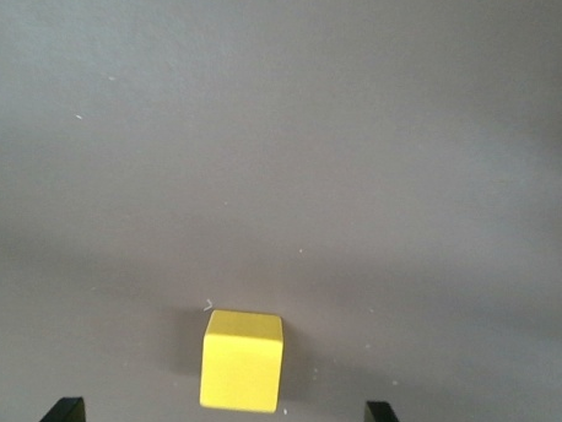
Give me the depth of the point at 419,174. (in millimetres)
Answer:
Somewhere near 325 millimetres.
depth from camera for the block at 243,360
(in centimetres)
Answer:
That's 29.1 centimetres.
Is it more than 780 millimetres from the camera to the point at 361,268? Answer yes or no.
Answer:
No
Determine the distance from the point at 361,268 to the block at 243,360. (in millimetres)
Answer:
It comes to 104 millimetres.
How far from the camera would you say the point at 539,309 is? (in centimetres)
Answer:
Its depth is about 33.8 centimetres.
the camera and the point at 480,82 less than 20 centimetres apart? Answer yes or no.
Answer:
No
